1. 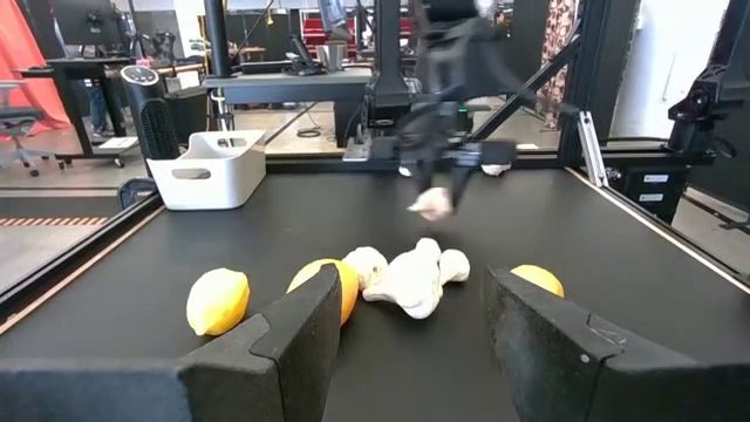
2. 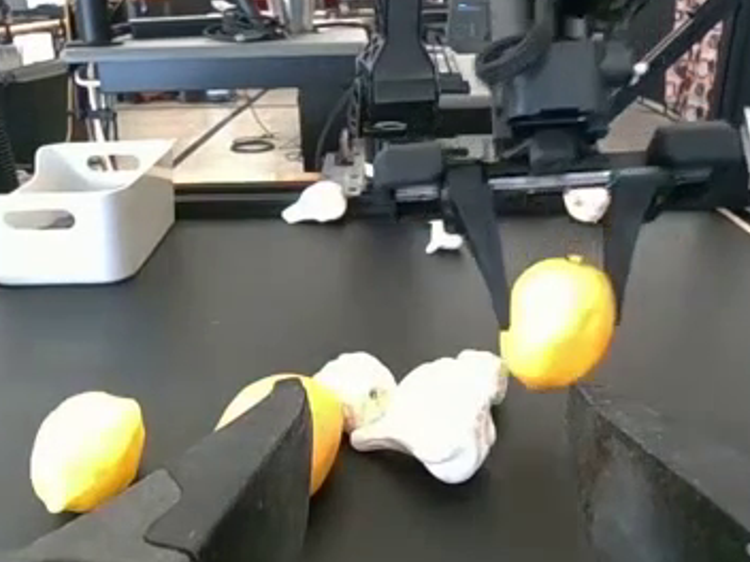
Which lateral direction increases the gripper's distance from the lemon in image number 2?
left
